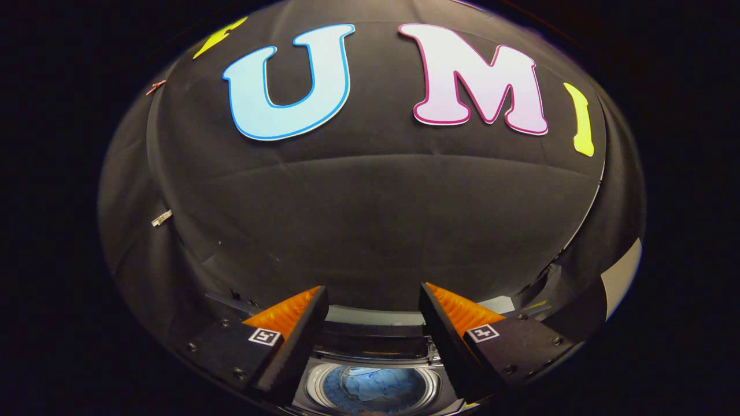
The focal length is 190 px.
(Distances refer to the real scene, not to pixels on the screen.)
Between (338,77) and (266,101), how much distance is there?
0.158 metres

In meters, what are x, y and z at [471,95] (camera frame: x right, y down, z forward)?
(0.190, -0.272, 0.261)

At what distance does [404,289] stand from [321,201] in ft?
1.471

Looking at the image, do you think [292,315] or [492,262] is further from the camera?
[492,262]

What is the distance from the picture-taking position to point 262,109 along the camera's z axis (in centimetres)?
28.0

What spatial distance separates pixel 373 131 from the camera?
1.057 feet

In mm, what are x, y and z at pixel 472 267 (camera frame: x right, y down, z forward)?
(322, 195, 544)

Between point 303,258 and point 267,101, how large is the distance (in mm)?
486

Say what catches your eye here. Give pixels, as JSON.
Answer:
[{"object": "drum", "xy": [317, 378]}, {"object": "washer", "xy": [370, 346]}]

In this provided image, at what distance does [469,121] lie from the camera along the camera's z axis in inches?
11.71

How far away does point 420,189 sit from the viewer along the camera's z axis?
0.391 metres

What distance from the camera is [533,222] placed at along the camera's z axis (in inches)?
17.07

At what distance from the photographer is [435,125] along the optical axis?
1.015 ft

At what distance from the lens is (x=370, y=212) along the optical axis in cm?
42.8

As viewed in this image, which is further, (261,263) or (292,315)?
(261,263)

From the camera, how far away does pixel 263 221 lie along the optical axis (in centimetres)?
44.7

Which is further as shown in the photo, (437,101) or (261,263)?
(261,263)

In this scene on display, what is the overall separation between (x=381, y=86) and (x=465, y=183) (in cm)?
28.8
